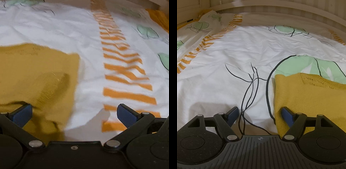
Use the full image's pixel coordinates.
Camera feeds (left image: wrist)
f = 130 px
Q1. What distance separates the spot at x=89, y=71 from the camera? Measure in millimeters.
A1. 218mm.

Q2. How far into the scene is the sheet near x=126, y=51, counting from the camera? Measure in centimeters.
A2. 30.1cm.

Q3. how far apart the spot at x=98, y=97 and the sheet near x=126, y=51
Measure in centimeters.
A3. 17.6cm.

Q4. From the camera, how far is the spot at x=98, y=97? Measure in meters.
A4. 0.180m.

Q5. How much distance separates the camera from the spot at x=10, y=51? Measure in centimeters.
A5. 20.7cm.

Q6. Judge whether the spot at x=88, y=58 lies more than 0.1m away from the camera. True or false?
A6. True.

